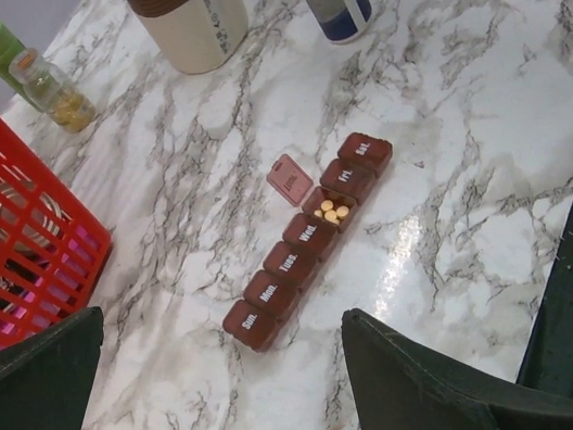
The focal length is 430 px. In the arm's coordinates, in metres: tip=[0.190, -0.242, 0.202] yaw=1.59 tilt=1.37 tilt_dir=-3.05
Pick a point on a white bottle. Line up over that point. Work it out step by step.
White bottle: pixel (196, 33)
Going straight down, the gripper lands at: (327, 403)
Gap right in the picture: about -0.087 m
Gap up in the picture: about 0.374 m
Picture right, in the arm's axes = (cos(yaw), sin(yaw)) = (cos(1.59), sin(1.59)) = (-0.019, 1.000)
Picture up, in the arm's axes = (-sin(yaw), cos(yaw)) = (-1.000, -0.019)
Move = gap right * picture right + gap up * picture up = -0.087 * (-0.019, 1.000) + 0.374 * (-1.000, -0.019) = (-0.372, -0.094) m
Target = tip + move = (0.190, -0.242) + (-0.372, -0.094) = (-0.182, -0.336) m
Length of the move = sqrt((-0.372)^2 + (-0.094)^2) = 0.384 m
Lined up already (within 0.02 m)? 0.384 >= 0.02, so no
